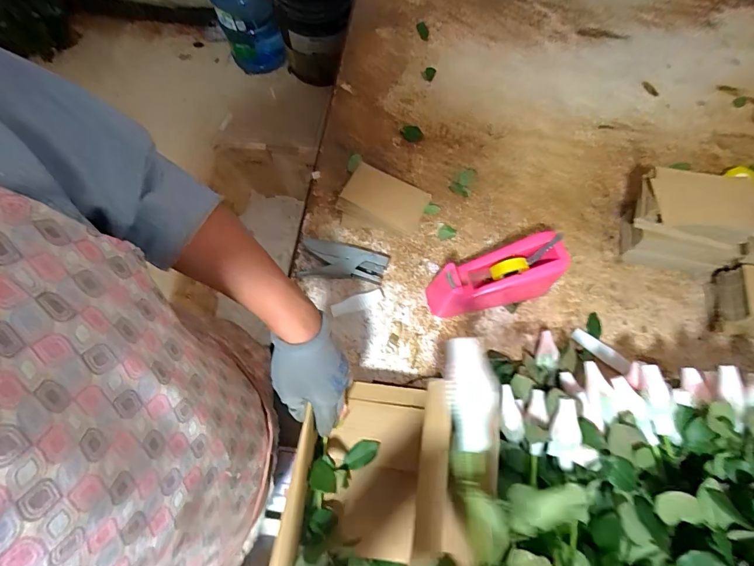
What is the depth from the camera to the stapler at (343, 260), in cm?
66.6
